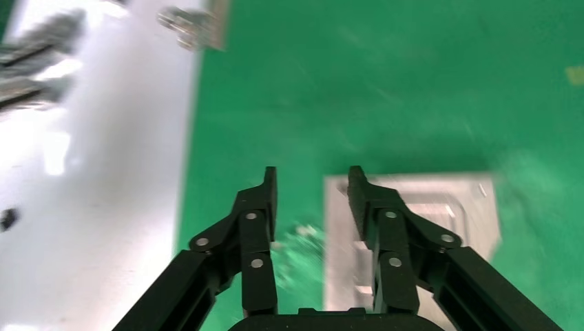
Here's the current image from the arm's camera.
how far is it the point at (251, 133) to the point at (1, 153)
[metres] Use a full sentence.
The real-world distance between the point at (251, 133) and the point at (1, 153) is approximately 0.27 metres.
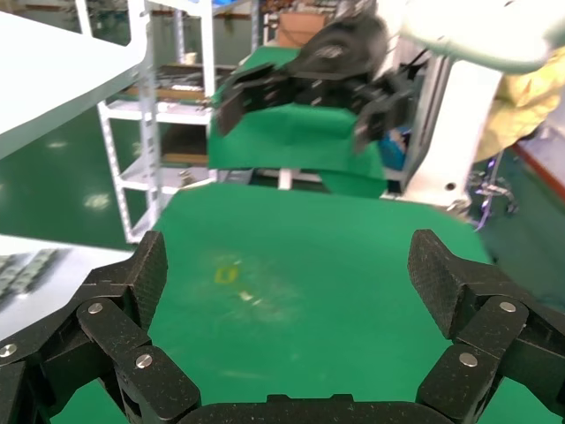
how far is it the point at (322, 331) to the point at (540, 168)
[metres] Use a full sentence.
The real-world distance between the point at (322, 331) and the point at (540, 168) is approximately 3.04 metres.
